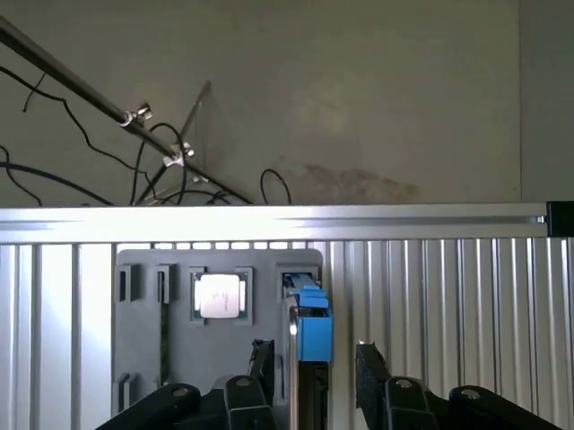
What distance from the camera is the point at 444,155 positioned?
48.86 inches

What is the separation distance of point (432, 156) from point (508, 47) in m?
0.507

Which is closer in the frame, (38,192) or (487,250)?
(487,250)

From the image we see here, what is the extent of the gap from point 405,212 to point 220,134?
3.074 ft

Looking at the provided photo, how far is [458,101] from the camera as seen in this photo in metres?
1.255

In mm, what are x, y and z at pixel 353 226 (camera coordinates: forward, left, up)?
(373, -71, -7)

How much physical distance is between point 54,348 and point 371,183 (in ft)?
3.444

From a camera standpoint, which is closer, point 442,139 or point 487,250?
point 487,250

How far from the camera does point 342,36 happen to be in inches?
49.08

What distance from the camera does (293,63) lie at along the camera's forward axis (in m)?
1.230

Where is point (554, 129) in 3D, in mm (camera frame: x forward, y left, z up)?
(1119, -860, 288)

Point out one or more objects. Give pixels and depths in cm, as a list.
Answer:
- disk (294, 355): 21.1 cm

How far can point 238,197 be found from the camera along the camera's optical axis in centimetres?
114.8

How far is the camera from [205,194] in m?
1.125

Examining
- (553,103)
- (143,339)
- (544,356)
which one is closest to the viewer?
(143,339)

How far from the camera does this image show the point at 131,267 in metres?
0.337

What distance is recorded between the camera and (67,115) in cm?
118.8

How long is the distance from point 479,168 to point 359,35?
64.0 centimetres
